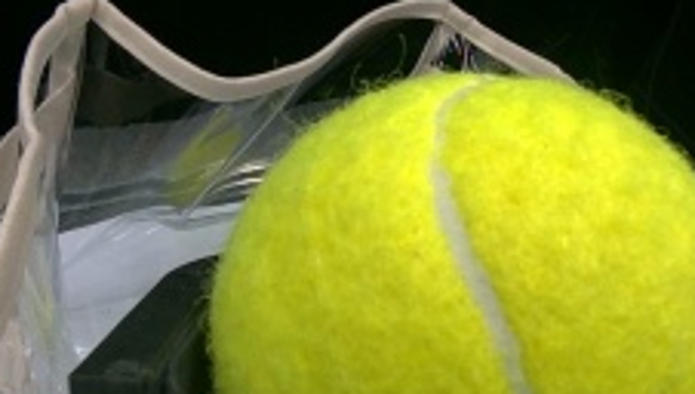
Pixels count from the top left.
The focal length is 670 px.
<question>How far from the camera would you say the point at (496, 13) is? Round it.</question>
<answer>132 cm</answer>
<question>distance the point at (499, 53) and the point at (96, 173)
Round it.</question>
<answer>21 cm</answer>
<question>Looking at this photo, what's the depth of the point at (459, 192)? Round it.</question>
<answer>6 cm</answer>
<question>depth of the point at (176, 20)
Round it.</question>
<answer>119 cm</answer>
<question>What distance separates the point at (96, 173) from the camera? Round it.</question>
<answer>33 cm</answer>
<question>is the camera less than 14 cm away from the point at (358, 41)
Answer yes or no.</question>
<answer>no</answer>
